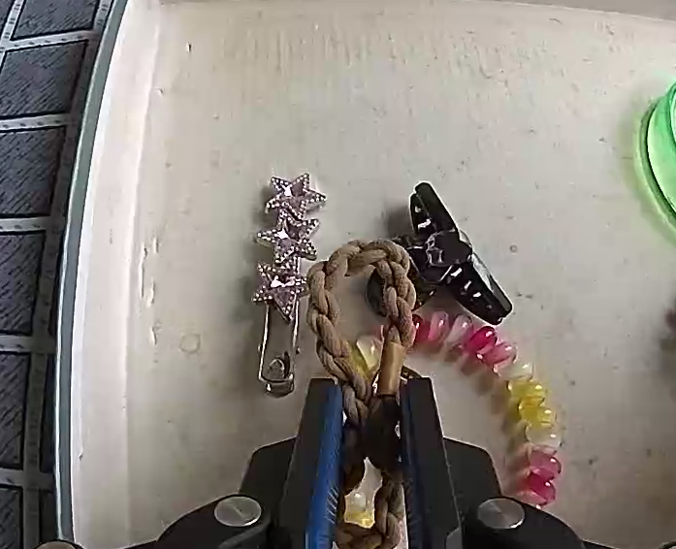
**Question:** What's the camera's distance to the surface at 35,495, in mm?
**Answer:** About 142 mm.

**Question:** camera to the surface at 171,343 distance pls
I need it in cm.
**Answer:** About 16 cm.

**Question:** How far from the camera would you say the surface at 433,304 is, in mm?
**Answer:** About 157 mm.

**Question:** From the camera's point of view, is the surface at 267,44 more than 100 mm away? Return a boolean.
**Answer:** True

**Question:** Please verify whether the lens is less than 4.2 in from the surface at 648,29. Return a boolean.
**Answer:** False

